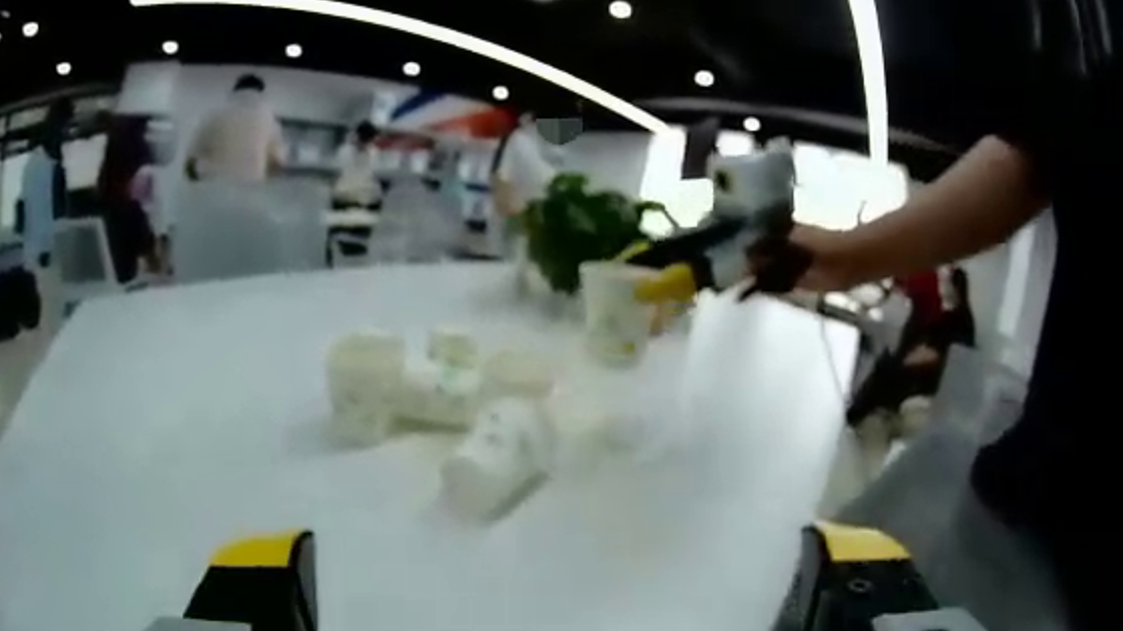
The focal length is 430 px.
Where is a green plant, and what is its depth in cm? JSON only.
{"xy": [573, 228], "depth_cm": 78.9}
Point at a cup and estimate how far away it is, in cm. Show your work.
Pixel: (617, 320)
Opposite edges: (585, 314), (653, 314)
Size in the image = 653 - 585 = 68 px
True size: about 5.7 cm
Distance = focal length * true size / size in the image = 430 * 5.7 / 68 = 36.0 cm
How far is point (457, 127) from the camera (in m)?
5.026
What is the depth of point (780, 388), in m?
0.682
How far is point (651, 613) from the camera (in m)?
0.237
